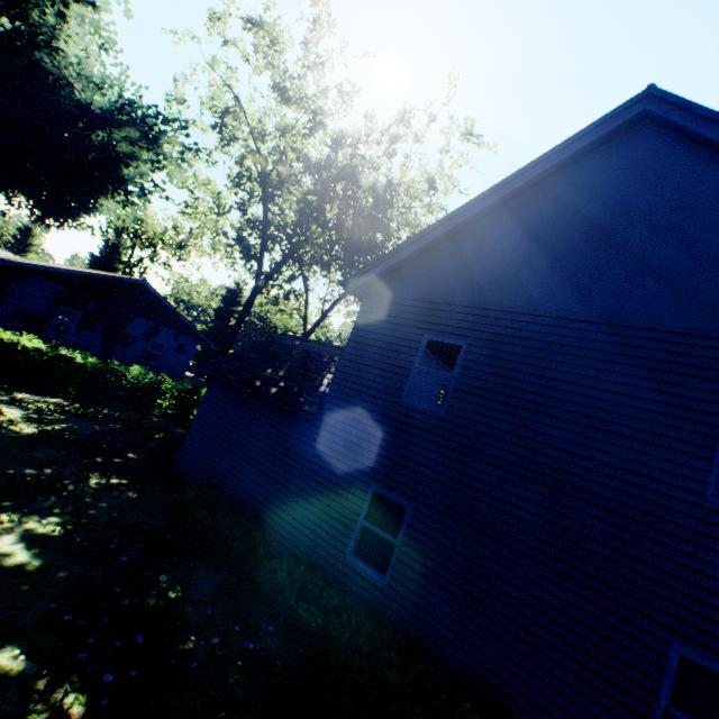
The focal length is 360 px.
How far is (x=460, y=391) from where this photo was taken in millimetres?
7344

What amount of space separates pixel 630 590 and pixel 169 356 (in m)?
26.0

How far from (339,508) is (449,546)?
253cm

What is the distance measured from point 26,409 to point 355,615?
12855 mm

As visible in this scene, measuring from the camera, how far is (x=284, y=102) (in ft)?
73.7

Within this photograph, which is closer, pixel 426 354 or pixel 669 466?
pixel 669 466

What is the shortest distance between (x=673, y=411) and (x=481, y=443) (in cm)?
292

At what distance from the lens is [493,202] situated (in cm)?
774

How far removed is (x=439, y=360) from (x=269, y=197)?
18407 mm

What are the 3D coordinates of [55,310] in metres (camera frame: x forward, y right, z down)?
(19.39, -16.39, -2.64)

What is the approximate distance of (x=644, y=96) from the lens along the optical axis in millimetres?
6617

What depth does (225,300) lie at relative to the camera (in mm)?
51750

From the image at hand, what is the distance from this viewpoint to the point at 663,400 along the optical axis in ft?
18.3

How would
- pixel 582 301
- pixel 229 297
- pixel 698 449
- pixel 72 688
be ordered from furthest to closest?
pixel 229 297 → pixel 582 301 → pixel 698 449 → pixel 72 688

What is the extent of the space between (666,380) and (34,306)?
2551 centimetres

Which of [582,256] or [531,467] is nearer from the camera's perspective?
[531,467]

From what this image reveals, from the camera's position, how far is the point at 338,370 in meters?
9.23

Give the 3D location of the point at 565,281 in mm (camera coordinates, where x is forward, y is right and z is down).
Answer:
(6910, 3963, -1501)

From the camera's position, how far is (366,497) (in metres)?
7.70

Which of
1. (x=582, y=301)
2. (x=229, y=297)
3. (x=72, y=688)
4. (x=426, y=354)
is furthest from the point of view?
(x=229, y=297)

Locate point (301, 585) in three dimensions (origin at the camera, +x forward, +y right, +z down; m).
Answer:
(6.57, -1.06, 4.14)

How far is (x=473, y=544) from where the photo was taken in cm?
635
